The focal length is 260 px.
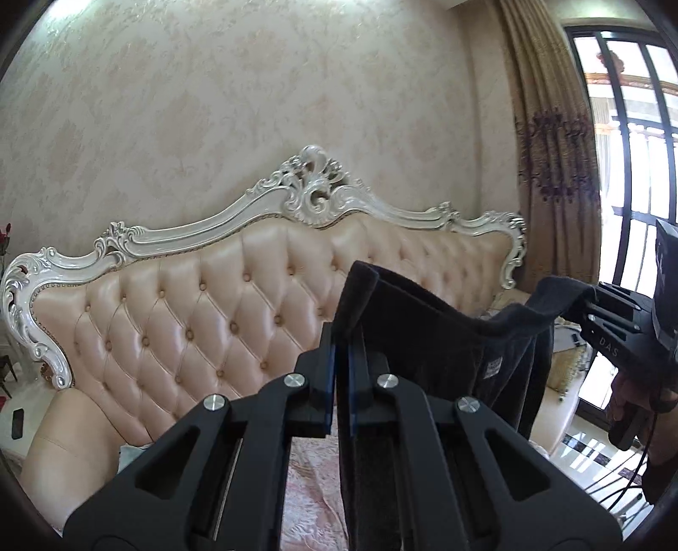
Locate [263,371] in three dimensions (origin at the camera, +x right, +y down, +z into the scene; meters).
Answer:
(-0.210, 0.284, 0.633)

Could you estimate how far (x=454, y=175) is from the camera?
1.18 metres

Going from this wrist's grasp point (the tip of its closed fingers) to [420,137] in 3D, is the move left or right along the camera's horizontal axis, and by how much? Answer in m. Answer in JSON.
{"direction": "right", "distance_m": 0.353}

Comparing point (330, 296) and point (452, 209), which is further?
point (452, 209)

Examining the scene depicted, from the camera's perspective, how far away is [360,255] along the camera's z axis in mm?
806

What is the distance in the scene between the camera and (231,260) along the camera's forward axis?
660 mm

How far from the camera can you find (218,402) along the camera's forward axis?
0.07 m

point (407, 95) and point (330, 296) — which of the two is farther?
point (407, 95)

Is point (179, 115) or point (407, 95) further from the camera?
point (407, 95)

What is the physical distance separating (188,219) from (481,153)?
1.49m

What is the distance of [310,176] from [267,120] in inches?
9.94

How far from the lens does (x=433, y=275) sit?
0.96 m

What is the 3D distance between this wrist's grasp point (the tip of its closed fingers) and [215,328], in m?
0.58

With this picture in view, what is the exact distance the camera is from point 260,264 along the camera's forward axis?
0.68 m

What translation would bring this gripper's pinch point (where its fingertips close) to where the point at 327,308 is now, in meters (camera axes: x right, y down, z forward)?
(-0.039, 0.083, 0.580)

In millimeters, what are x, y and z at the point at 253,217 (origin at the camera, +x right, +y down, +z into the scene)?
(-274, -146, 764)

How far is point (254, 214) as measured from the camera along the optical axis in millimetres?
765

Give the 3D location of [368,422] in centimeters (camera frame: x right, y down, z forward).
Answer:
(0.7, 4.5, 6.5)

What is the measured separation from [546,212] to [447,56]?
3.354 feet

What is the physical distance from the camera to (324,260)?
743 millimetres

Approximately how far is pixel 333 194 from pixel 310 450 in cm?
80.7

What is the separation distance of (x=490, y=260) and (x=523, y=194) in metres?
0.42

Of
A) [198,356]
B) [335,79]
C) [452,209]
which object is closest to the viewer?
[198,356]

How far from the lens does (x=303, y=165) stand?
830mm

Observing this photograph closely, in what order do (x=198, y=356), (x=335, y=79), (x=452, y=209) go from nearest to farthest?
(x=198, y=356), (x=335, y=79), (x=452, y=209)

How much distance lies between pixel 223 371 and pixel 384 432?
0.66m

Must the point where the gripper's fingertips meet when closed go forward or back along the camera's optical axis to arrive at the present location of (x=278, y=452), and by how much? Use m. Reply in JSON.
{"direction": "back", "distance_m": 0.082}
